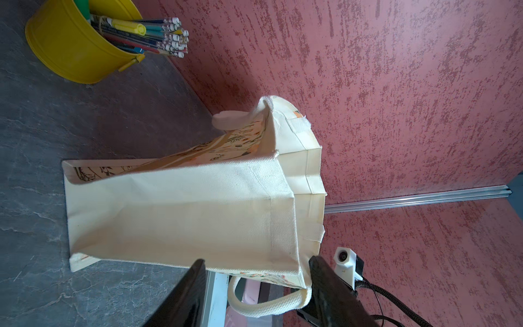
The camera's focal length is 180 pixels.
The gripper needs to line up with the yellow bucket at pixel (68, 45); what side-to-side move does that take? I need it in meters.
left by 0.243

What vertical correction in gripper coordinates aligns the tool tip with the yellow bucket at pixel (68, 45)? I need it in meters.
up by 0.107

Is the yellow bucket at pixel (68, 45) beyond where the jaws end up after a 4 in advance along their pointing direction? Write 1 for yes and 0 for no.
1

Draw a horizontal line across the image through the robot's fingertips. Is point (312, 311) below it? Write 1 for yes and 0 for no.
1

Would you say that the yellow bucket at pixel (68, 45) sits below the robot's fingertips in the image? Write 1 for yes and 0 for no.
0

